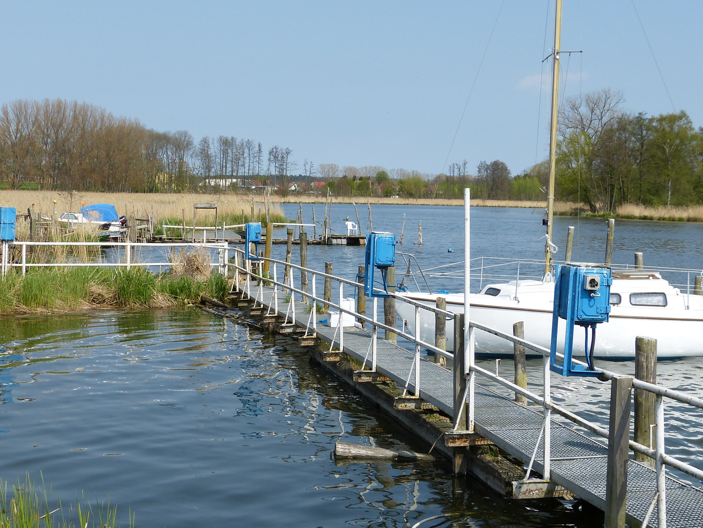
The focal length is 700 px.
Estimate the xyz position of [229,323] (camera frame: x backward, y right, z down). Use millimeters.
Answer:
(-16668, -2917, 1427)

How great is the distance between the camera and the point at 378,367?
34.0ft

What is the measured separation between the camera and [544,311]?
14381mm

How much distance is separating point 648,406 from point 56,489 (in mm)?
6231

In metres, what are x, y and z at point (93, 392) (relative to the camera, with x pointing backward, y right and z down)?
(-10.39, -3.84, 1.91)

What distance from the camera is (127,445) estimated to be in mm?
8309

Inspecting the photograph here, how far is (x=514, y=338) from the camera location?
663 cm

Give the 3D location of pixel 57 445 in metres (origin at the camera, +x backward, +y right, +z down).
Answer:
(-8.10, -3.41, 2.10)

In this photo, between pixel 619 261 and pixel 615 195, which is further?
pixel 615 195

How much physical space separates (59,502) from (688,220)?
2704 inches

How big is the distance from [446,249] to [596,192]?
89.0ft

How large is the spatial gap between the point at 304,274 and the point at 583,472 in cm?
1020

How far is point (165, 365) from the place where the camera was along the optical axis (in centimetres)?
1234

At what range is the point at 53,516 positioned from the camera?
6168 millimetres

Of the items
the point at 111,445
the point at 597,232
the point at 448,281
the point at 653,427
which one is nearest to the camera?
the point at 653,427

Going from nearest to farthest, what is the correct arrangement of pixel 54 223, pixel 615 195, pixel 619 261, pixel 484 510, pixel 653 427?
pixel 653 427
pixel 484 510
pixel 54 223
pixel 619 261
pixel 615 195

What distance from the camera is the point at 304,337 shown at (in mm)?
13186

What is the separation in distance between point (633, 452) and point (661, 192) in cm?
6740

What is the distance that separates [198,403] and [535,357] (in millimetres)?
8620

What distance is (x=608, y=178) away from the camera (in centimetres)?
6935

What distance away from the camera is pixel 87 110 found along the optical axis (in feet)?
236

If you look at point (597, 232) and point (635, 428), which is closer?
point (635, 428)
